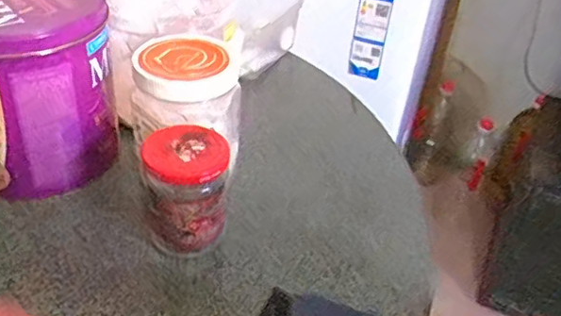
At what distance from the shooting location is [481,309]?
147.2cm

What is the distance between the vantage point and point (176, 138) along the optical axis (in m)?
0.443

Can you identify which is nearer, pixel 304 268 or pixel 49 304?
pixel 49 304

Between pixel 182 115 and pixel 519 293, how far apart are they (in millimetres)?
1159

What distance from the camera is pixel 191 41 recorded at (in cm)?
48.9

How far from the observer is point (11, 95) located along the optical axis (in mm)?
438

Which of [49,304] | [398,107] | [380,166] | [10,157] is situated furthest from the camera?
[398,107]

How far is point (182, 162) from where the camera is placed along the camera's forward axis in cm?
41.9

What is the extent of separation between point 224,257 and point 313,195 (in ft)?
0.367

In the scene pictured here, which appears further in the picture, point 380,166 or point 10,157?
point 380,166

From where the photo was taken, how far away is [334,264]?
475 mm

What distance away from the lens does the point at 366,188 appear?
0.552m

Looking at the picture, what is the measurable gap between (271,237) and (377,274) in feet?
0.302

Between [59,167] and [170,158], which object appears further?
[59,167]

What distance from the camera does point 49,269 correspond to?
44.5 centimetres

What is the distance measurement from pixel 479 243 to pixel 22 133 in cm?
152.6

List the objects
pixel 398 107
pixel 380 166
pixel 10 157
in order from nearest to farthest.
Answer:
1. pixel 10 157
2. pixel 380 166
3. pixel 398 107

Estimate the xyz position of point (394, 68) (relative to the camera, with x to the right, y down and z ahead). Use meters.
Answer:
(0.251, -0.197, 1.303)

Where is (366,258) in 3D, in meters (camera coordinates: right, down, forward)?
(0.070, 0.083, 0.482)

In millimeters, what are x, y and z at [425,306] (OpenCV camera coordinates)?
(109, 112, 445)

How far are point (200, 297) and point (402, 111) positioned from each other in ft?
3.634

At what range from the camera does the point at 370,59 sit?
3.905ft

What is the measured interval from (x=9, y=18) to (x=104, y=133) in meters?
0.135
